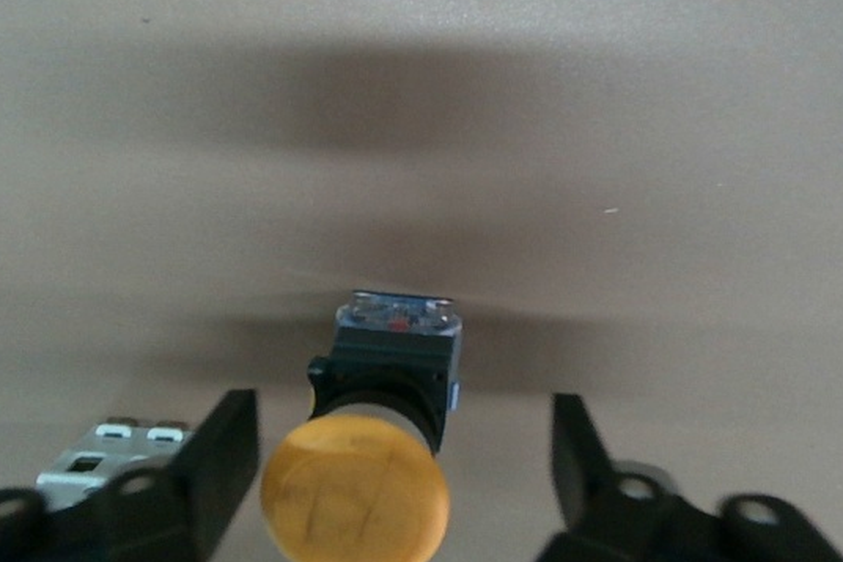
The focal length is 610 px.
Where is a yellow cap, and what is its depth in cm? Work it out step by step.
Position in the image: (353, 491)
Edge pixels: (261, 492), (447, 492)
Size in the image = 447 - 261 = 186 px
Physical size ~ 3.7 cm
Depth = focal length * physical size / size in the image = 610 * 3.7 / 186 = 12.1 cm
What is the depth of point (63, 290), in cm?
19.2
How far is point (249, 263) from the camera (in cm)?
19.0
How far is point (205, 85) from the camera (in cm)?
17.7
